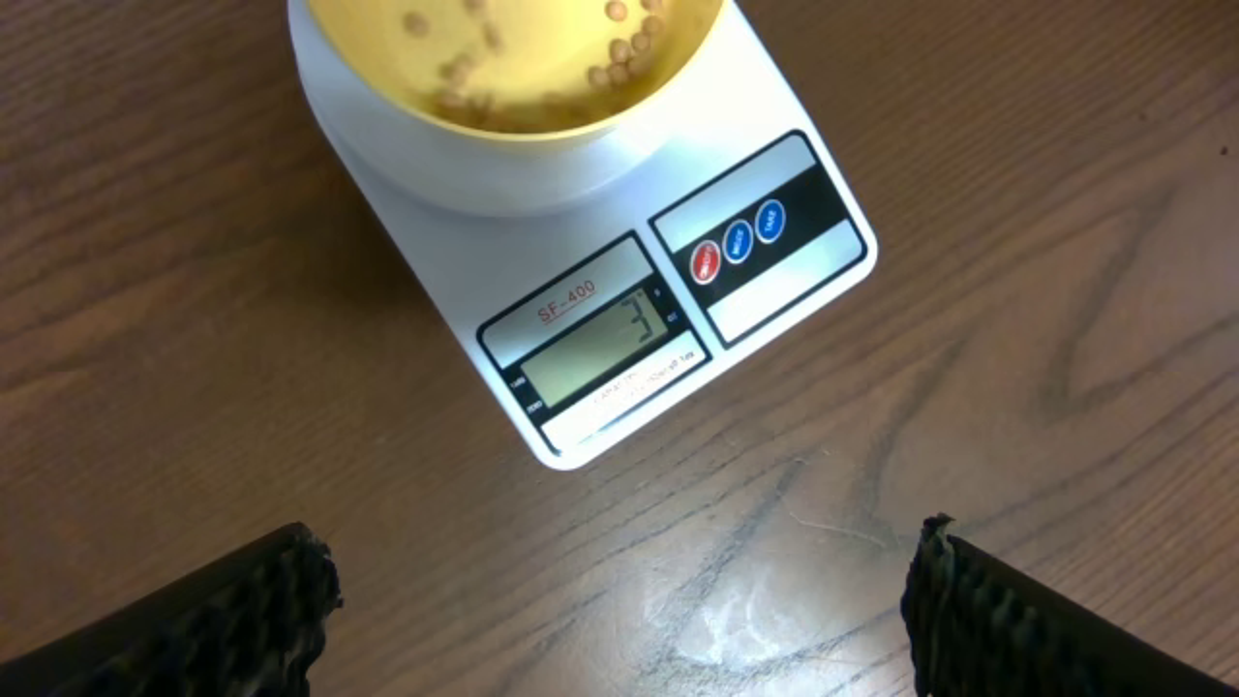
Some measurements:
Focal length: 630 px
Estimate where the display is relative to the camera in 3D, returning x, y, z in cm with axes x right, y down, z forward.
(-1.1, 0.0, 22.5)
